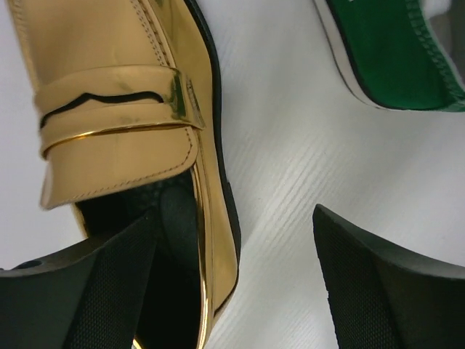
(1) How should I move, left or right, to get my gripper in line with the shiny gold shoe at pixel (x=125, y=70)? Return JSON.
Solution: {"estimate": "left"}
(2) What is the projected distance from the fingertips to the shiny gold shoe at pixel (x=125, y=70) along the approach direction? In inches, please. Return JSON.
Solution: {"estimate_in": 1.5}
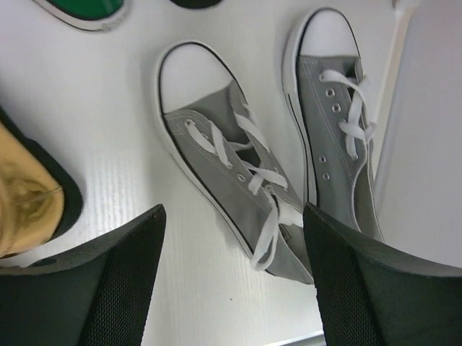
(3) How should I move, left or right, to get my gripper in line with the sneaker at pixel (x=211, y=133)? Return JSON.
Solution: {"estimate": "left"}
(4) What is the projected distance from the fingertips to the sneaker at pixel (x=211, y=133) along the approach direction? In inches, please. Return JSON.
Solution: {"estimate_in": 3.9}
